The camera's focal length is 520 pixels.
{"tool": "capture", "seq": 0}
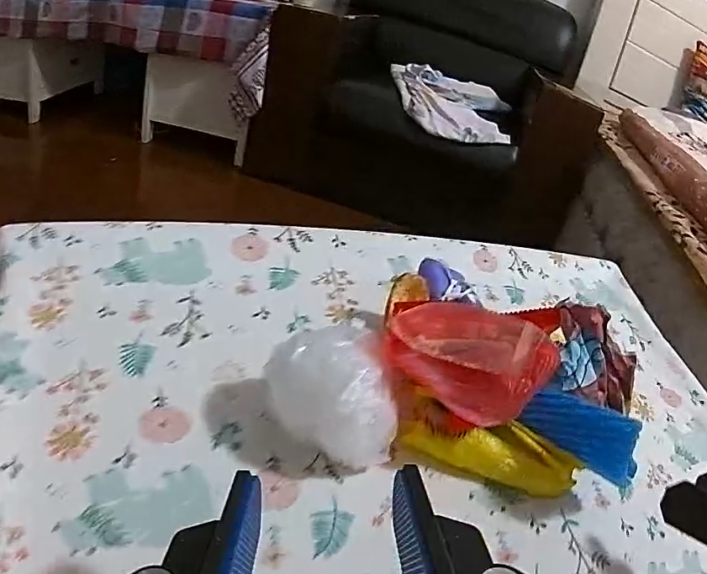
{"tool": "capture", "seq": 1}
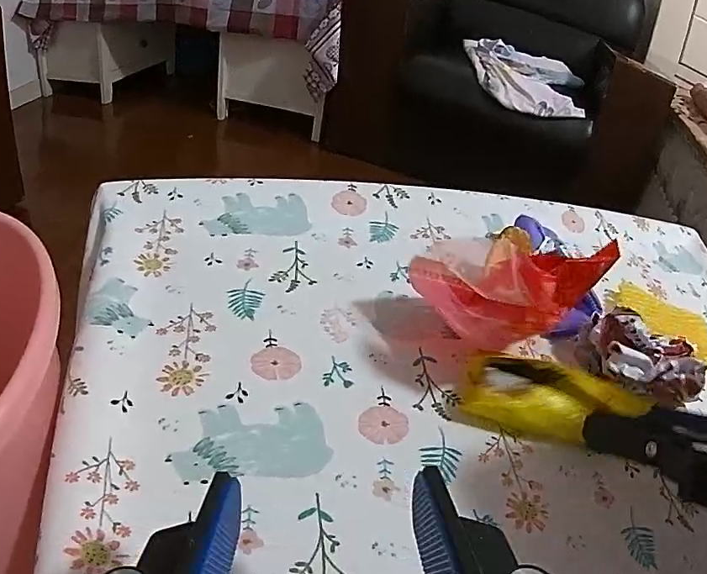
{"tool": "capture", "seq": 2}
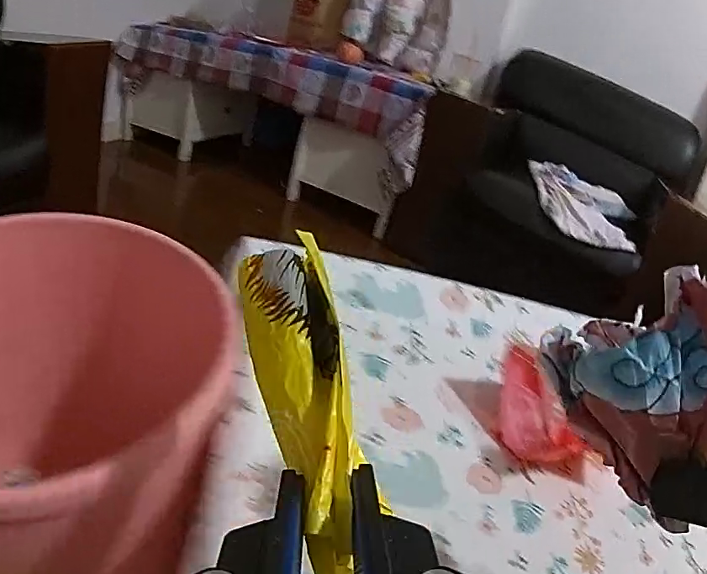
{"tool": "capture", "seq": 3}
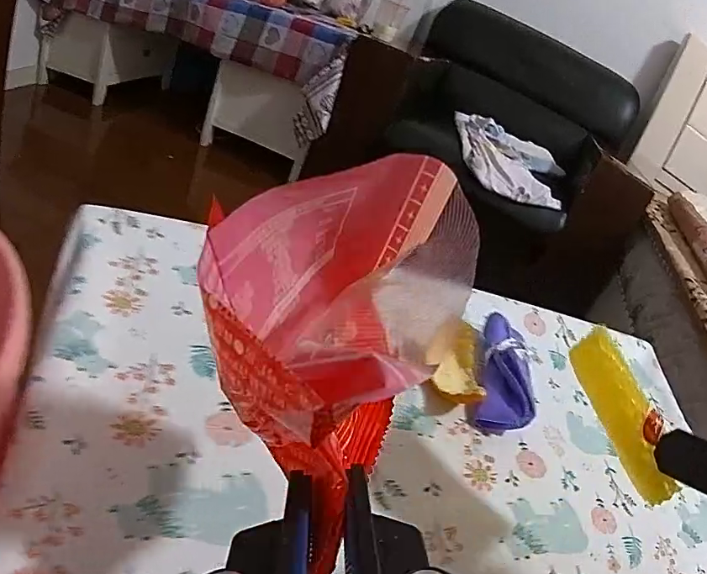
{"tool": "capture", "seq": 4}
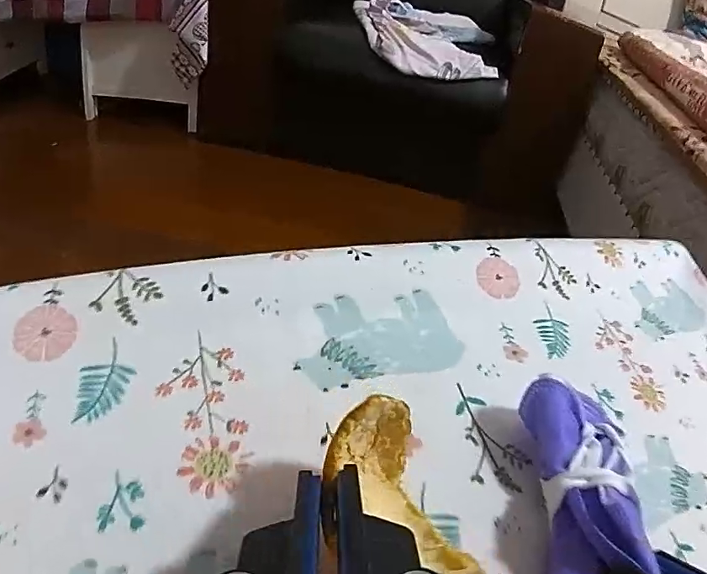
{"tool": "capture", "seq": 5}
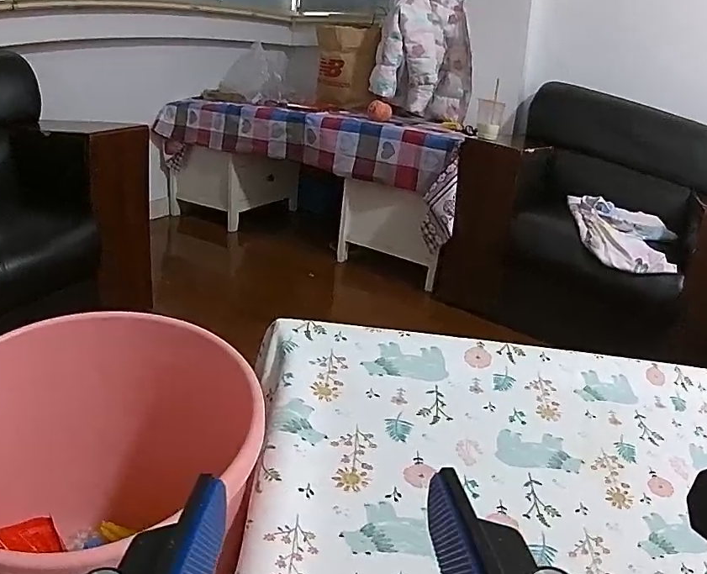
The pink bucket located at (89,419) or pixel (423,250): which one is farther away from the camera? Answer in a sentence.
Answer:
Pixel (423,250) is deeper.
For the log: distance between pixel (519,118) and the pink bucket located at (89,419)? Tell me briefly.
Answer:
About 1.94 m apart.
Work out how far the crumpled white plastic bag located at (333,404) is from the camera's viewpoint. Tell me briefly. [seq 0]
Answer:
About 0.20 m.
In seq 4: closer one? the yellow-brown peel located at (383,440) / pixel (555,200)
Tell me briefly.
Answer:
The yellow-brown peel located at (383,440), it seems.
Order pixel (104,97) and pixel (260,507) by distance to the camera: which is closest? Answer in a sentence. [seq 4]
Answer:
Pixel (260,507) is closer to the camera.
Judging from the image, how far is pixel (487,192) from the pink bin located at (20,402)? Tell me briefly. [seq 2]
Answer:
Best guess: 1.29 m.
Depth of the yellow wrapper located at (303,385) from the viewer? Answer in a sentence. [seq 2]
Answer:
Its depth is about 0.12 m.
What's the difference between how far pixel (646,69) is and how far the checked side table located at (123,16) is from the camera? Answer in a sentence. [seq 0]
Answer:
Depth difference is 0.22 m.
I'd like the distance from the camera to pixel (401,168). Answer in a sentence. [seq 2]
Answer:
Pixel (401,168) sits about 1.50 m away.
